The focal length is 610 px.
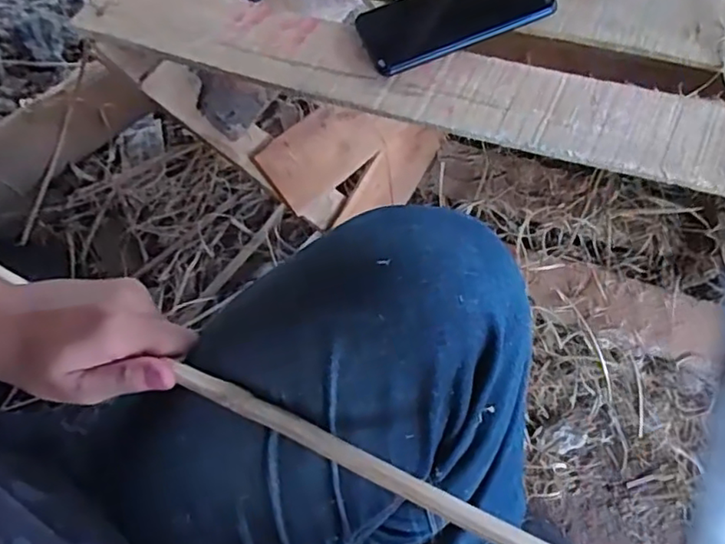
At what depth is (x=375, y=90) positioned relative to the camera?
489 mm

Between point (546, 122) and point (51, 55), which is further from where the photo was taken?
point (51, 55)

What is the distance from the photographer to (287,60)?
52.8cm

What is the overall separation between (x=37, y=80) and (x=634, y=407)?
1.00 metres

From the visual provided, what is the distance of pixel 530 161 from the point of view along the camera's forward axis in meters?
0.76

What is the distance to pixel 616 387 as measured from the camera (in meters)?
0.64

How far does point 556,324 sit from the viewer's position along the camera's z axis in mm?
669

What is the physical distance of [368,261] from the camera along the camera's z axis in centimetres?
29.6

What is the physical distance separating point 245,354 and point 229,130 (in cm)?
38.9

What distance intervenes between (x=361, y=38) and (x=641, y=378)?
450 mm

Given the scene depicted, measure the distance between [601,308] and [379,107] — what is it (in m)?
0.36

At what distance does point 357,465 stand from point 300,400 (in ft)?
0.15

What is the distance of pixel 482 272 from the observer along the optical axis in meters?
0.30

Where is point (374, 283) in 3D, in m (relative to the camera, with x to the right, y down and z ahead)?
(0.007, 0.005, 0.291)

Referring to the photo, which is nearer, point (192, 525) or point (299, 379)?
point (299, 379)

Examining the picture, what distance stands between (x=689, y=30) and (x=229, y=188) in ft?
2.00

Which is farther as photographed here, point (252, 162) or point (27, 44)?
point (27, 44)

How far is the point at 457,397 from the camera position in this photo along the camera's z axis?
310mm

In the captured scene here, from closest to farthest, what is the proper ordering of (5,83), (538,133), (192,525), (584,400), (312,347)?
(312,347), (192,525), (538,133), (584,400), (5,83)

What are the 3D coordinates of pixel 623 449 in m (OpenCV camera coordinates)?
(0.288, 0.197, 0.637)

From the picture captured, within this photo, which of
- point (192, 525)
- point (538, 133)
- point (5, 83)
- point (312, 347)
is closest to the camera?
point (312, 347)

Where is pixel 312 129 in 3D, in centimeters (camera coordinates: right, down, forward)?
(-5.1, -15.9, 70.6)

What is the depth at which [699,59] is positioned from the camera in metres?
0.43
